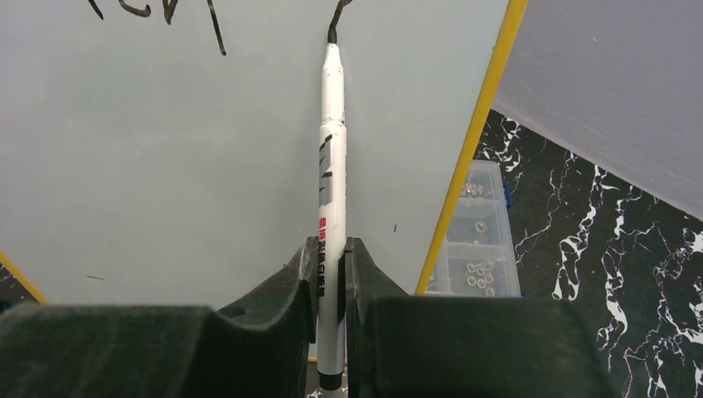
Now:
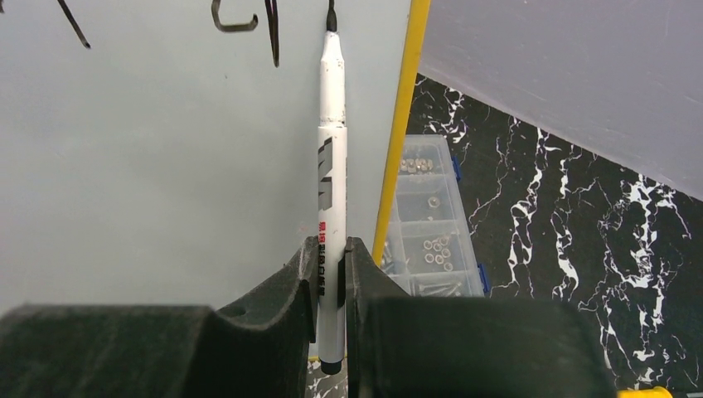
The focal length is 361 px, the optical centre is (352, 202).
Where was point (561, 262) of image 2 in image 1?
[610, 304]
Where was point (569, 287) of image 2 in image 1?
[617, 331]
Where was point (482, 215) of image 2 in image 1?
[529, 246]
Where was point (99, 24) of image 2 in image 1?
[235, 37]
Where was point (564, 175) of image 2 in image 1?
[620, 215]
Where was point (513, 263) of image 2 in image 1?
[558, 297]
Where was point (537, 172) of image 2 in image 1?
[591, 209]
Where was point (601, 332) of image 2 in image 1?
[649, 384]
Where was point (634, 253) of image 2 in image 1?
[693, 306]
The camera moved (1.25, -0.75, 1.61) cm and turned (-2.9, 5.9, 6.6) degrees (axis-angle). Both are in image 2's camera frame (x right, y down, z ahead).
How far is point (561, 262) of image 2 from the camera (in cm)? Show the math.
Same point in image 1: (610, 304)
Lens distortion: small
Without the rotation = (610, 304) rotated by (2.9, -5.9, -6.6) degrees = (563, 253)
Shift in y = 253 - 262 = -9 px, too small to triangulate
Estimated depth ~ 38.9 cm
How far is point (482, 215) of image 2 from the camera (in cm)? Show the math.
Same point in image 1: (529, 246)
Lens distortion: small
Without the rotation = (529, 246) rotated by (2.9, -5.9, -6.6) degrees = (487, 209)
Shift in y = 209 - 215 = -6 px, too small to triangulate
Estimated depth ~ 40.3 cm
